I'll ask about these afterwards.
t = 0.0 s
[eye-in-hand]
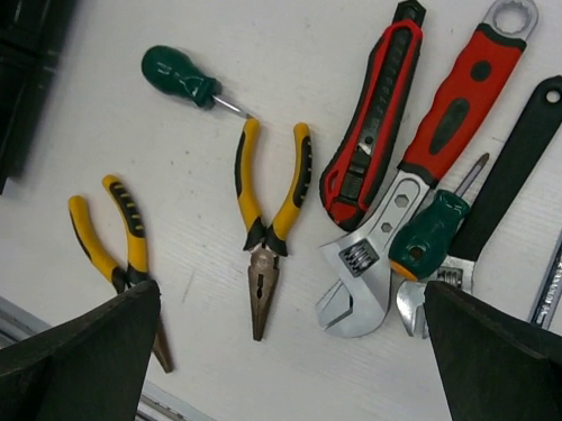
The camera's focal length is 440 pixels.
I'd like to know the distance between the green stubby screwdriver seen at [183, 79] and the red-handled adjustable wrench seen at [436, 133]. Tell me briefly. Close to 183 mm.
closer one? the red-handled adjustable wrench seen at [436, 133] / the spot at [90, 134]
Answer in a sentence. The nearer one is the red-handled adjustable wrench seen at [436, 133].
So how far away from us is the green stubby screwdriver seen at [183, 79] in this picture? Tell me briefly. Approximately 328 mm.
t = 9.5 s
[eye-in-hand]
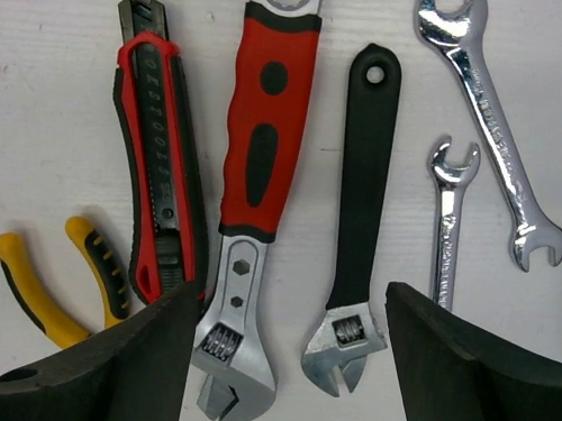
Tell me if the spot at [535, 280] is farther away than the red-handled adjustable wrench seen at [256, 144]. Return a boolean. true
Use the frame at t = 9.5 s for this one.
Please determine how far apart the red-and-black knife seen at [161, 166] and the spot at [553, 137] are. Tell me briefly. roughly 191 mm
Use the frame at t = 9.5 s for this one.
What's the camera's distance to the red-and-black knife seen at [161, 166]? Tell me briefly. Roughly 212 mm.
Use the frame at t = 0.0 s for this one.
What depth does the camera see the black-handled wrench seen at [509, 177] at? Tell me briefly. Around 278 mm.
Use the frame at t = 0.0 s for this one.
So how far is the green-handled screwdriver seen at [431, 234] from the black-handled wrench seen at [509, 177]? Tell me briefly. 66 mm
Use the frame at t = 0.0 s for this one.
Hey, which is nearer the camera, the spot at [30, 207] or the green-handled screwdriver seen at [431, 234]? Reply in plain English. The green-handled screwdriver seen at [431, 234], by the look of it.
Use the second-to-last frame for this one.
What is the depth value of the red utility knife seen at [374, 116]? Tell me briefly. Close to 296 mm.
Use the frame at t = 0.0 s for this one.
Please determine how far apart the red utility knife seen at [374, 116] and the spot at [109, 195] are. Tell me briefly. Looks like 226 mm.
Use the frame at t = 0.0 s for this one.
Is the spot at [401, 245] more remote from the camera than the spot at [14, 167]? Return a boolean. false
